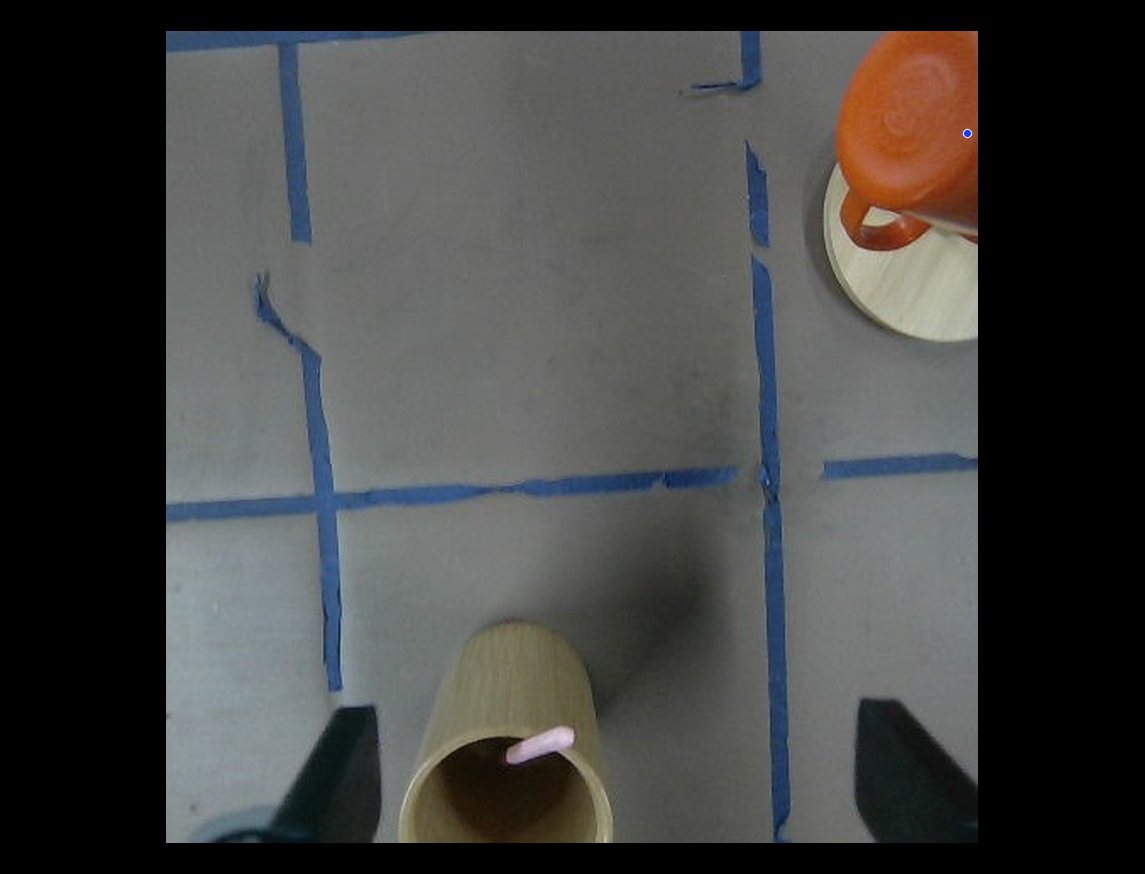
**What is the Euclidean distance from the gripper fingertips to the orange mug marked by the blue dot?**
around 21.4 centimetres

